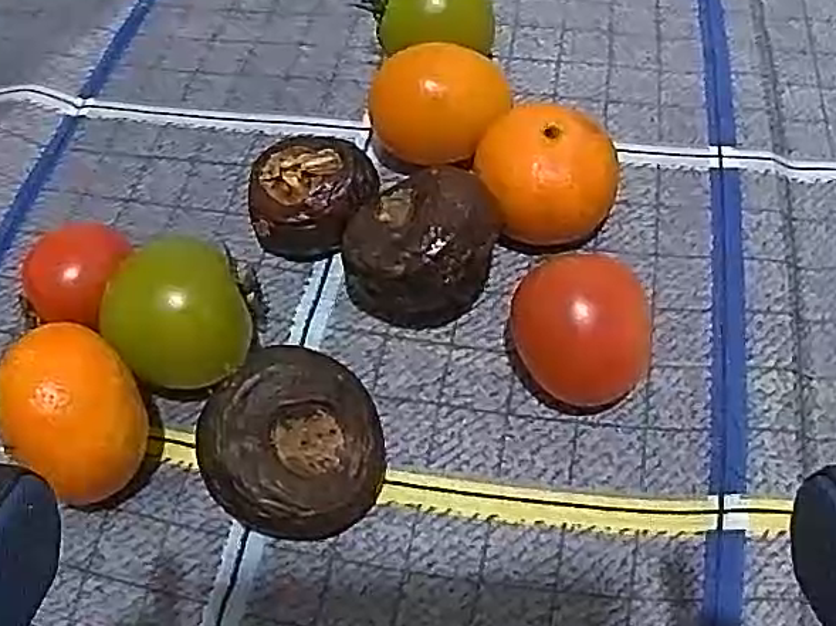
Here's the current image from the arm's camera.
Query: To line the red tomato at <575, 315> up horizontally with the dark brown wrinkled fruit at <291, 436> in the image, which way should it not slide, left or right?
Result: right
Query: If you read the image row by row starting at the top edge, which of the red tomato at <575, 315> or the dark brown wrinkled fruit at <291, 436> comes up first?
Result: the red tomato
Query: Does hugging the left side of the frame give more or less clearance from the red tomato at <575, 315> than hugging the right side?
Result: more
